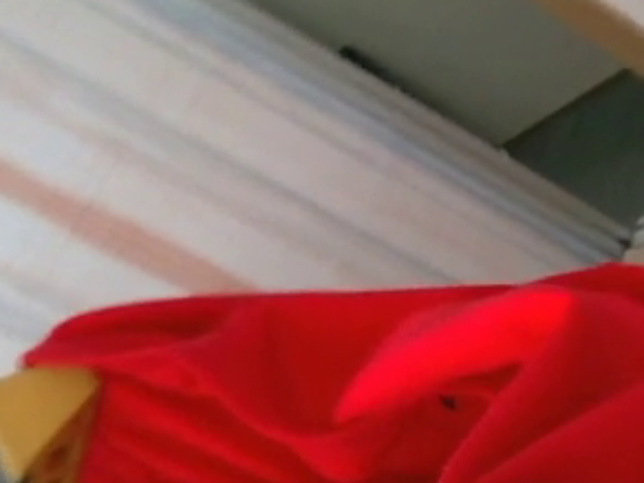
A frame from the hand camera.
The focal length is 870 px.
### What distance is the spot at x=208, y=58 from the camera at, in cm? Leave out the unit.
90.8

### Taking depth into account, what's the distance between the spot at x=638, y=29 and the spot at x=241, y=27, in cm? Leave out the unit.
39.3

### From where this photo was taken, how far away is the spot at x=367, y=87, in cm? Leave out the unit.
92.3

### closer to camera: the spot at x=111, y=362 or the spot at x=241, y=27?
spot at x=111, y=362

### The spot at x=492, y=210 is how far from the camera, in cm? Leave out the unit.
95.8

### In this picture, how far from the camera is the spot at x=638, y=29, in cm? Leave out the unit.
75.9

### Guess how far the spot at x=433, y=228 is from the lens. Answer in cm. Leave out the unit.
93.7

